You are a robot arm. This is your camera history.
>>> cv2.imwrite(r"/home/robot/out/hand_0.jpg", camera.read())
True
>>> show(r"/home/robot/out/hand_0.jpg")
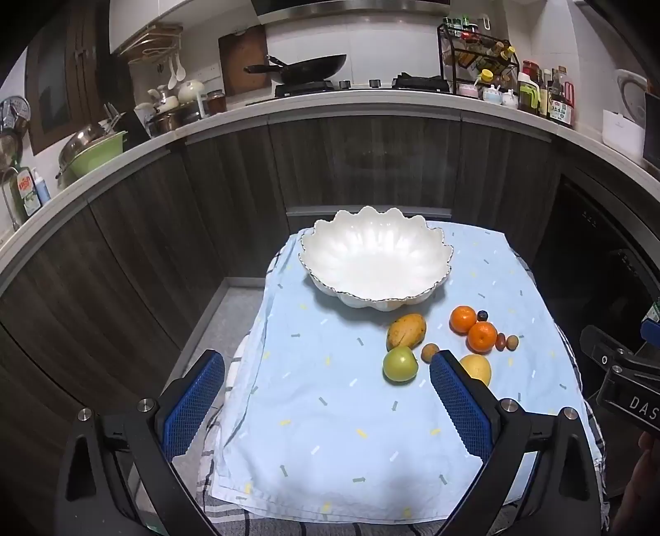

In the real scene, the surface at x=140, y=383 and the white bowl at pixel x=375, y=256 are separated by 0.83 metres, point to point.
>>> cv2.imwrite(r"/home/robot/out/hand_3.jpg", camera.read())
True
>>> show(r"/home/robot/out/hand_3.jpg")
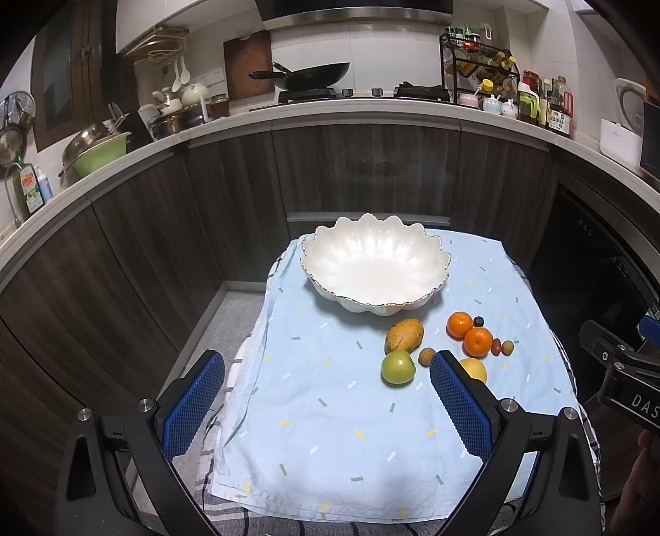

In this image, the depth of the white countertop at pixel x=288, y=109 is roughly 0.62 metres.
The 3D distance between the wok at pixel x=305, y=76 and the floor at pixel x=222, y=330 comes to 1.11 metres.
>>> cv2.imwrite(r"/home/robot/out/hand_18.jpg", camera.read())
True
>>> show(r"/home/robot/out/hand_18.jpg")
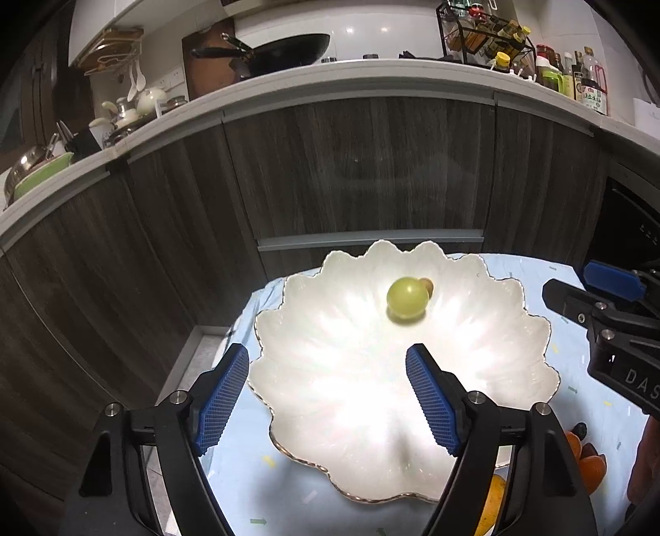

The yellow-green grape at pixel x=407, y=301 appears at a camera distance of 0.26 metres.
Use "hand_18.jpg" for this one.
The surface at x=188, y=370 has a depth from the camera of 0.83 metres.
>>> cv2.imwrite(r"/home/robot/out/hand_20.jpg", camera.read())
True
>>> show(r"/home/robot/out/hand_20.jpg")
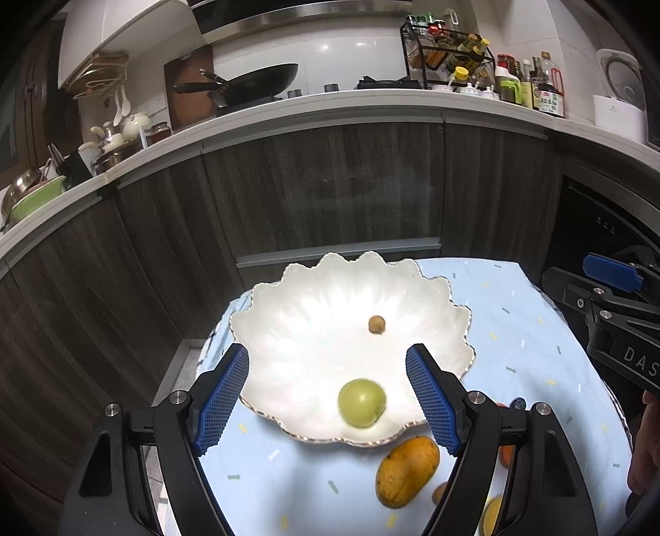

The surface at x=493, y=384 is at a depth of 0.24 metres.
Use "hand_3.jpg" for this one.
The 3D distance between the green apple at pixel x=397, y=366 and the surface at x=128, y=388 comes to 0.80 metres.
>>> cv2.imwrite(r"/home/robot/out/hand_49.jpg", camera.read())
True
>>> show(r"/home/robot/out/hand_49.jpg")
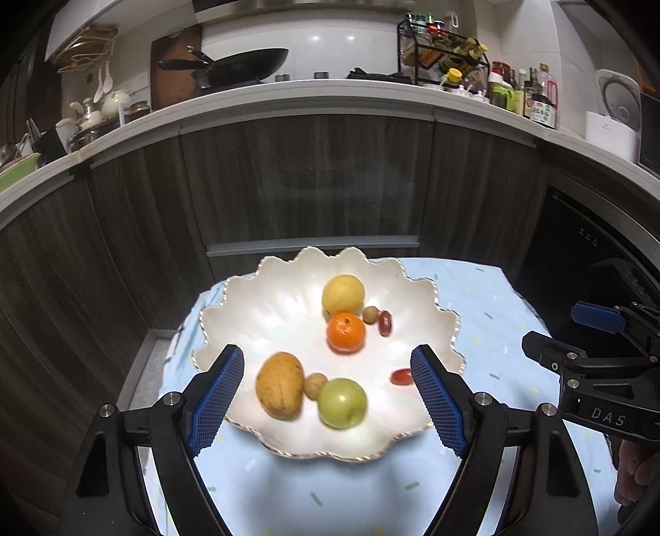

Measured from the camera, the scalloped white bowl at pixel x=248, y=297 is 0.32 metres away.
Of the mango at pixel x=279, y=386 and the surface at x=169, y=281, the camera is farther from the surface at x=169, y=281.
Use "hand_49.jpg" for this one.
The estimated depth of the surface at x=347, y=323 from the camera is 0.29 metres.
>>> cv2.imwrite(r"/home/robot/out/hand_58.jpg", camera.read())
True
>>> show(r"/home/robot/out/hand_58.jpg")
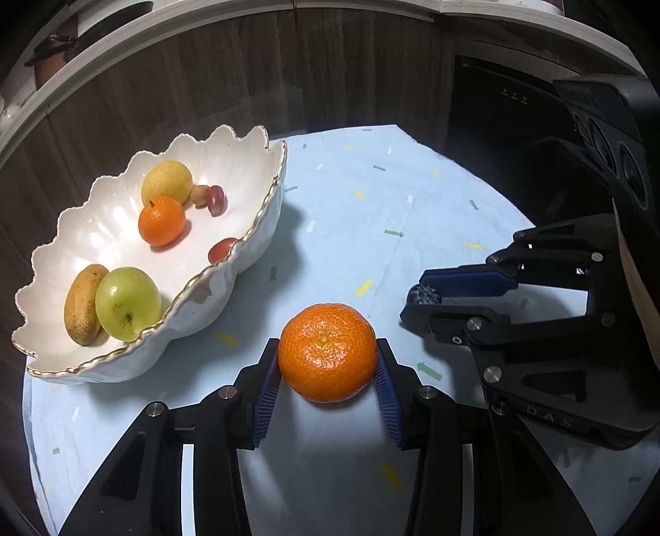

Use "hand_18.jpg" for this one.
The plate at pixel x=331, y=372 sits 0.25 metres from the camera.
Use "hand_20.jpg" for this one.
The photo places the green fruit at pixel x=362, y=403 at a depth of 0.22 metres.
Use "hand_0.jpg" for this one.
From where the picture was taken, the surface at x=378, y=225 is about 0.56 metres away.
